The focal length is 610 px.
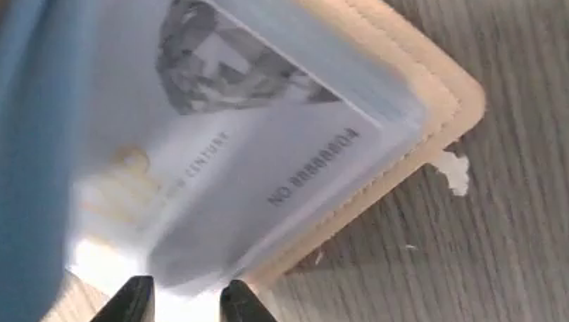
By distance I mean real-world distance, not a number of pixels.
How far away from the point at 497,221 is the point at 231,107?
0.177 ft

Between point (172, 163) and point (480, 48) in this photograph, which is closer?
point (480, 48)

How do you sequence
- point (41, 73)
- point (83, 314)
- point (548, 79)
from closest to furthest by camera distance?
1. point (548, 79)
2. point (41, 73)
3. point (83, 314)

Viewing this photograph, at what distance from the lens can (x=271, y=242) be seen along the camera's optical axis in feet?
0.441

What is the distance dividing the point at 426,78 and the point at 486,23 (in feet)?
0.041

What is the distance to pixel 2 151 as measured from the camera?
0.128 metres

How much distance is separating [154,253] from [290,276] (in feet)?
0.109

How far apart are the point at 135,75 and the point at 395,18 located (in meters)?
0.051

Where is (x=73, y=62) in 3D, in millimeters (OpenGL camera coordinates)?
(-44, 21, -125)

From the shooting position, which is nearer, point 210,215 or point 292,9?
point 292,9

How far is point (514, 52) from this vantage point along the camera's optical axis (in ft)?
0.345

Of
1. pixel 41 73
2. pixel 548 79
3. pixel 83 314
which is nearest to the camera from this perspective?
pixel 548 79

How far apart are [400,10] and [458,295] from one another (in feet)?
0.191

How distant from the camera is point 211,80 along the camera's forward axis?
11.9 centimetres

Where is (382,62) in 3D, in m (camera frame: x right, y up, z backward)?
(0.016, 0.017, -0.112)

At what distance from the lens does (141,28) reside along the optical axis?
4.67 inches

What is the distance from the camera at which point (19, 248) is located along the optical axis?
5.35 inches

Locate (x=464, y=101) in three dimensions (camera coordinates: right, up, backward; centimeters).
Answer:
(3.0, 1.0, -11.1)

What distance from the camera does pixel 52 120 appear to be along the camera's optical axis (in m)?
0.128

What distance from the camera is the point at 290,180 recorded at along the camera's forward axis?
0.124 m

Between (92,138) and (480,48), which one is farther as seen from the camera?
(92,138)

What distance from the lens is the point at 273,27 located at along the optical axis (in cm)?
11.3
